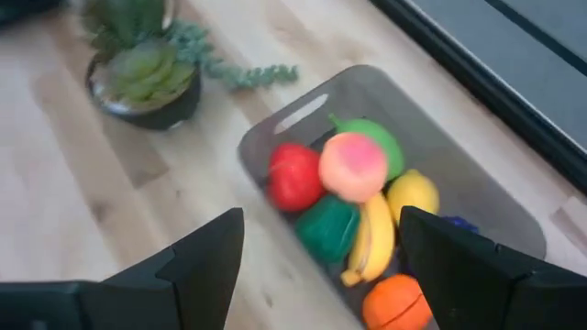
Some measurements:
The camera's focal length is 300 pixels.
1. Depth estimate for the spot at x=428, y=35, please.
Approximately 13.9 in.
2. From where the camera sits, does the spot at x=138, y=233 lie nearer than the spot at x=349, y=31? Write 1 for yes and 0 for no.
1
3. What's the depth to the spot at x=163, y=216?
Approximately 11.1 in.
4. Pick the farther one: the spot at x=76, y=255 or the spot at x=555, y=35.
The spot at x=555, y=35.
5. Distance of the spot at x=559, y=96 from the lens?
Approximately 54.0 in.
